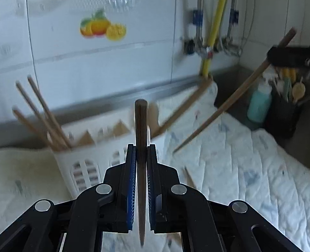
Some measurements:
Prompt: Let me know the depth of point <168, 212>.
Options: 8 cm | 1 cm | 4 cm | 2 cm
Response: 8 cm

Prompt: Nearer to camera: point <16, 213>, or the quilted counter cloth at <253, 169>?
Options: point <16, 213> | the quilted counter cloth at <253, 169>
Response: point <16, 213>

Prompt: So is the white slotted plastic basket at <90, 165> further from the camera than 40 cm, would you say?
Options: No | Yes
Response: No

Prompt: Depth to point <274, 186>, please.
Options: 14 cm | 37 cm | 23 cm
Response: 37 cm

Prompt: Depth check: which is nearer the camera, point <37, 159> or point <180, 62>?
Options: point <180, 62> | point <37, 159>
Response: point <37, 159>

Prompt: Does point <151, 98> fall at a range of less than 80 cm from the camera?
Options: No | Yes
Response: Yes

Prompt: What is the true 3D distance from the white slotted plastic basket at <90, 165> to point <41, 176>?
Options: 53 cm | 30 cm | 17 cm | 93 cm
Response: 17 cm

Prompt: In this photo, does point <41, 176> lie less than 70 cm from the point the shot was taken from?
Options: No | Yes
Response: Yes

